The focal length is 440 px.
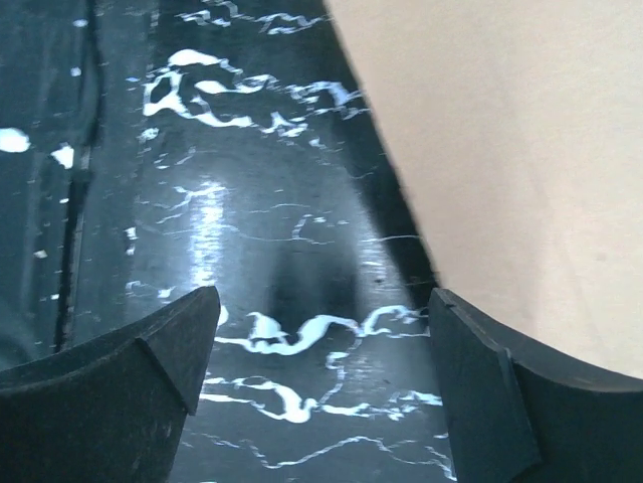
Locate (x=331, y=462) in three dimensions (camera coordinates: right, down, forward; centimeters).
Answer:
(0.6, 13.0, 25.5)

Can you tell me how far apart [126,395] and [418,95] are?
16.4 centimetres

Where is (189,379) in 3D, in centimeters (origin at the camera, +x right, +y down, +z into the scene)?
(-3.7, 3.9, 12.3)

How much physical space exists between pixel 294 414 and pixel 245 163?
147 mm

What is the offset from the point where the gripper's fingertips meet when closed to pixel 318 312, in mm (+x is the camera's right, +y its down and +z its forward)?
(-1, 22, 104)

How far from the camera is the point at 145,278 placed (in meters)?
0.250

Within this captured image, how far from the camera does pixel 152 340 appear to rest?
9.9 centimetres

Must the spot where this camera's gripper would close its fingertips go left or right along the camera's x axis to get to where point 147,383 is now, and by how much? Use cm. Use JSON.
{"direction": "left", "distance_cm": 3.8}

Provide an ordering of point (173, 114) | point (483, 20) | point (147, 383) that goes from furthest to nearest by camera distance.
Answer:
point (173, 114), point (483, 20), point (147, 383)

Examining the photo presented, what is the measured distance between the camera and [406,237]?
25.5 centimetres

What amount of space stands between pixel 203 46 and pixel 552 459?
25.6cm

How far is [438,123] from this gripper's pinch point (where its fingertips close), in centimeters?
10.0

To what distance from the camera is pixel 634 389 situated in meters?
0.045

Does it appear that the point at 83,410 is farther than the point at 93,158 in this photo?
No

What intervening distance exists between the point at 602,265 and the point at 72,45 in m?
0.301

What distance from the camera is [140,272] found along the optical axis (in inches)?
9.84

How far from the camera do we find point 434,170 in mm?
194

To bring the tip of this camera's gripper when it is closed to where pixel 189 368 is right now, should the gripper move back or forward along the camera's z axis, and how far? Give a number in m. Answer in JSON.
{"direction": "back", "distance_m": 0.026}

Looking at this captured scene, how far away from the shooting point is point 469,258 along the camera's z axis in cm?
19.4

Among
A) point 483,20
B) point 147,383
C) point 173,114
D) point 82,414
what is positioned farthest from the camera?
point 173,114

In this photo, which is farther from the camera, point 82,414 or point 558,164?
point 558,164

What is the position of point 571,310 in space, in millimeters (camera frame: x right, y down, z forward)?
(117, 32, 197)

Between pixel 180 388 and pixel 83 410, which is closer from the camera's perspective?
pixel 83 410

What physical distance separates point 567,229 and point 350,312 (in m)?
0.123

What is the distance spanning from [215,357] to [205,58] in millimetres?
170

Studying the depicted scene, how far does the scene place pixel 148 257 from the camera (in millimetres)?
250

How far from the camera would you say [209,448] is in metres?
0.252
